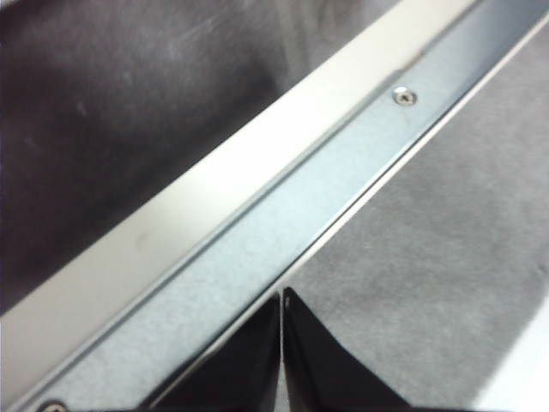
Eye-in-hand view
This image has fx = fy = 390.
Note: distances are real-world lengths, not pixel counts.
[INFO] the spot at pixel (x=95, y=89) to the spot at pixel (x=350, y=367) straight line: 19.4 centimeters
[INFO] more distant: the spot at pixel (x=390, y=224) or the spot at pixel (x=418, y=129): the spot at pixel (x=390, y=224)
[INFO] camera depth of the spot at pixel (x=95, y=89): 20.6 centimeters
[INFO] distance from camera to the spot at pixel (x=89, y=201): 21.7 centimeters
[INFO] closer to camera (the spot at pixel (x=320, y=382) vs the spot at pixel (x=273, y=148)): the spot at pixel (x=320, y=382)
